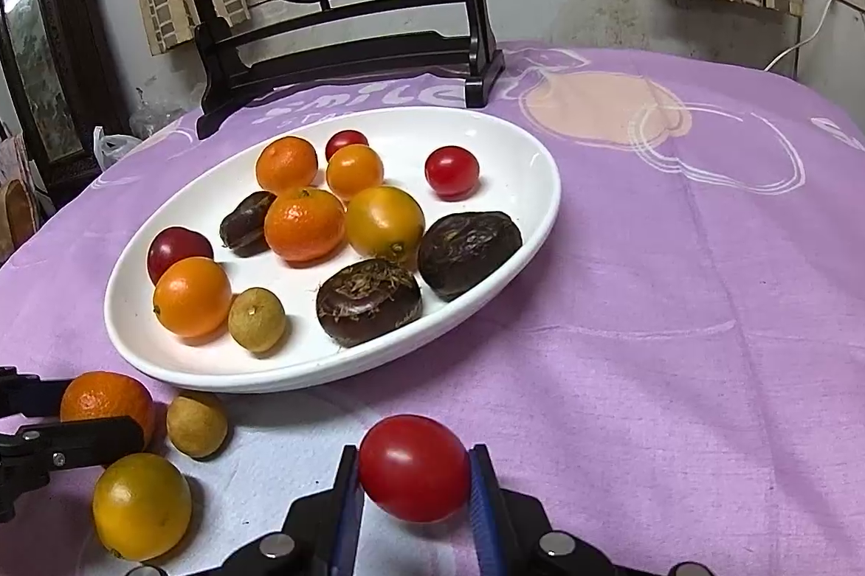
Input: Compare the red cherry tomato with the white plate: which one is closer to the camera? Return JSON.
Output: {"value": "red cherry tomato"}
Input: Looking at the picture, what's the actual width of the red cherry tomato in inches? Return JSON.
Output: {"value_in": 1.1}
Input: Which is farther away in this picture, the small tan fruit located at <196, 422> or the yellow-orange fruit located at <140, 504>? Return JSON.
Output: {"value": "small tan fruit"}
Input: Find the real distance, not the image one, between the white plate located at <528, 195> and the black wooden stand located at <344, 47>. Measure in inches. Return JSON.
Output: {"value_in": 14.4}
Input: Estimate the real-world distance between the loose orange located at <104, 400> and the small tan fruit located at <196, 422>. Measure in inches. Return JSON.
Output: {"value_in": 1.7}
